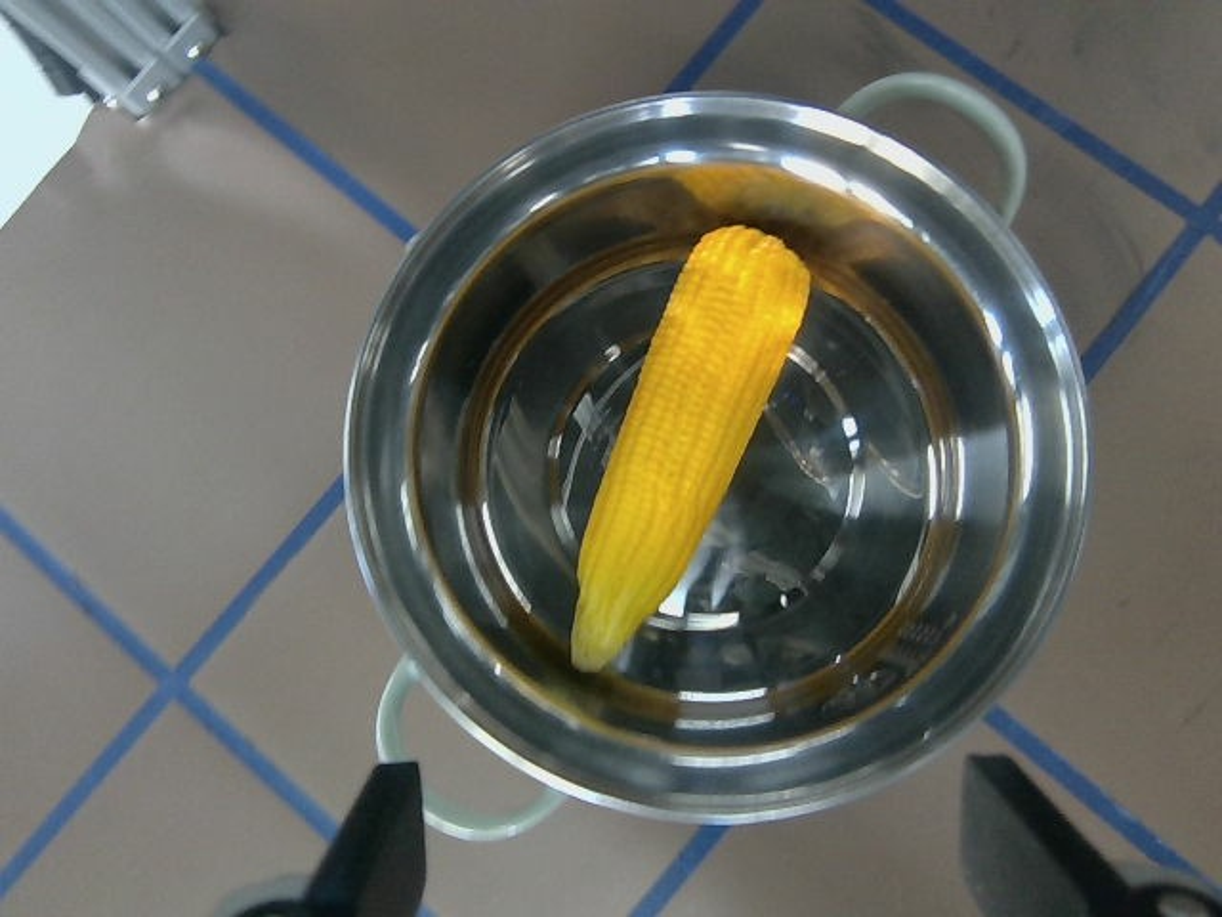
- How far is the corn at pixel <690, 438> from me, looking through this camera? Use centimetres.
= 32.1
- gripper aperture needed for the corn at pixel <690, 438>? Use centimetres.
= 4.6
